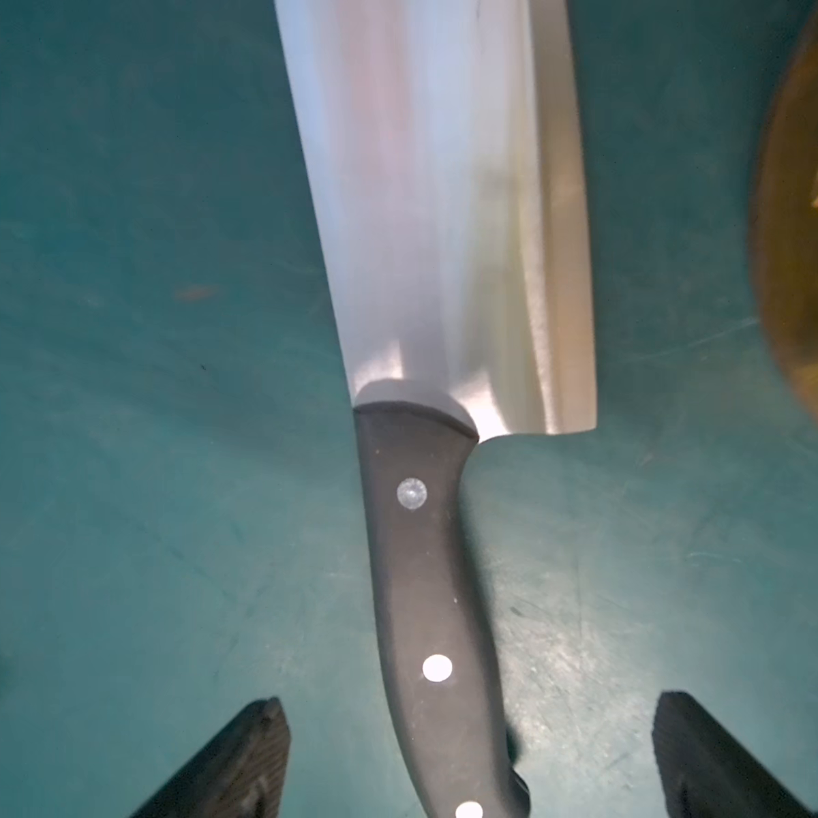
Distance and direction, both horizontal and vertical, from the gripper's aim to the blade located at (433, 89)? Answer: 1.0 cm to the left and 10.7 cm up should do it.
For this image, determine the depth of the blade located at (433, 89). Answer: It's roughly 11.1 cm from the lens.
